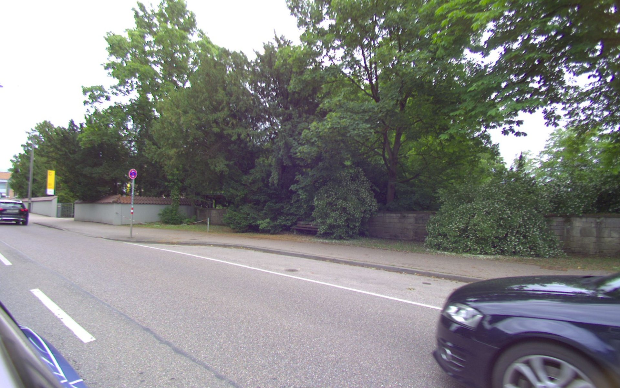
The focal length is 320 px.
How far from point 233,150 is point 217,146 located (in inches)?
139

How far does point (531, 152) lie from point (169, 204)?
253ft

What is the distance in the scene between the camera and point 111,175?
22.6 m

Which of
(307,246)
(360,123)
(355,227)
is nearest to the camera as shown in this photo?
(360,123)

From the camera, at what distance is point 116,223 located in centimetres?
2176

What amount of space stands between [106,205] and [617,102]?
28.3 metres

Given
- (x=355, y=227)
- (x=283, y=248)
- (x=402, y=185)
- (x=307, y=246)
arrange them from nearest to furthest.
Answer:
1. (x=283, y=248)
2. (x=307, y=246)
3. (x=355, y=227)
4. (x=402, y=185)

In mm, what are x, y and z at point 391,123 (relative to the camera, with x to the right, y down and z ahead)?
(3346, -2629, 12482)

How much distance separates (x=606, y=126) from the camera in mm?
13089

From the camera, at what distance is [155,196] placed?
25.6 m

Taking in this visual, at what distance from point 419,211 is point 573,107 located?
748 centimetres

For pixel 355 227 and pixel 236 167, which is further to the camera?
pixel 236 167

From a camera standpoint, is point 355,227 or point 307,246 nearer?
point 307,246

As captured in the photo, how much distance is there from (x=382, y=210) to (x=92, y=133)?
19.6m

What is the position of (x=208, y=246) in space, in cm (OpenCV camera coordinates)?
(-377, 202, 1250)

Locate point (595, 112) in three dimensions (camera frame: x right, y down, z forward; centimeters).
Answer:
(1171, -314, 1300)

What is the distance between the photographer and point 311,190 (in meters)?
14.0

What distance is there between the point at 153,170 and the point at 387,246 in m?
20.5

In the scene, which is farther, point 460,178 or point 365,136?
point 460,178

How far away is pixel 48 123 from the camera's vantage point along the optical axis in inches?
1998

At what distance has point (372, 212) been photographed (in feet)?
49.4

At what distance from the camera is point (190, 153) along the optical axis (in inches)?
665

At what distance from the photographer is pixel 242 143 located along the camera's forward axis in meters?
18.8
